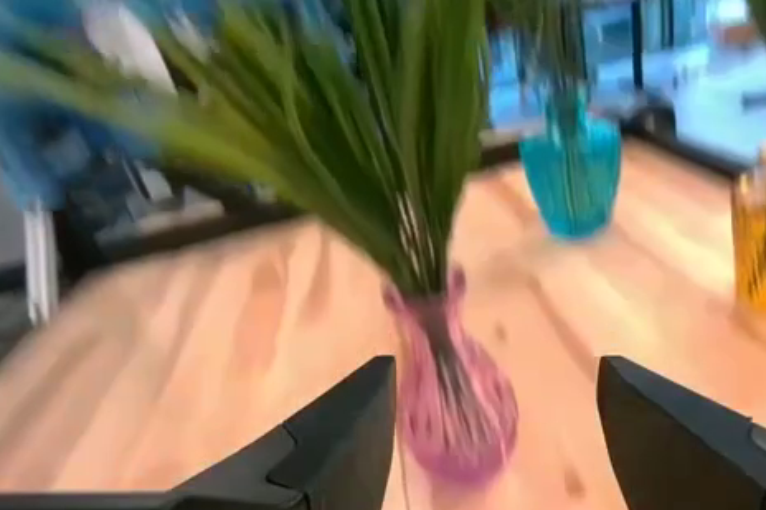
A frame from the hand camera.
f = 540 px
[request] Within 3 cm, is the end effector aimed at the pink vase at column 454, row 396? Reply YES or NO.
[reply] NO
